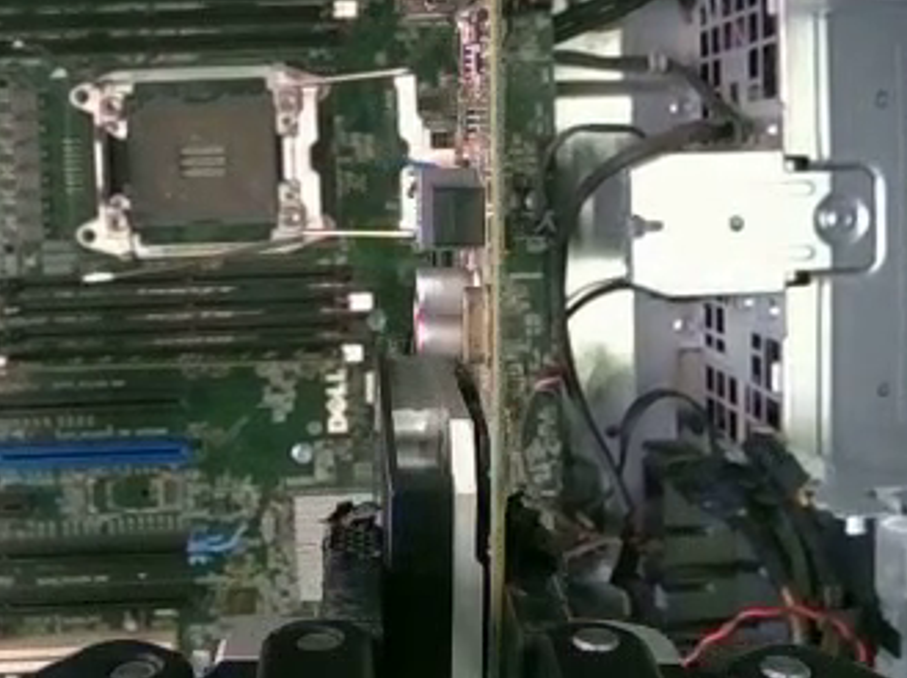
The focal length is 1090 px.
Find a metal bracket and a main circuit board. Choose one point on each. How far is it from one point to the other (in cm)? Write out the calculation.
Metal bracket: pixel (726, 221), depth ≈ 36.7 cm
Main circuit board: pixel (111, 260), depth ≈ 43.8 cm
Difference in the image plane ≈ 22.6 cm
Depth difference = 43.8 − 36.7 = 7.1 cm
Distance = √(difference in the image plane² + depth difference²) = √(22.6² + 7.1²) = 23.7 cm
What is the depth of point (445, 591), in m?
0.132
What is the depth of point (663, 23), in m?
0.463
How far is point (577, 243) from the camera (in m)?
0.451
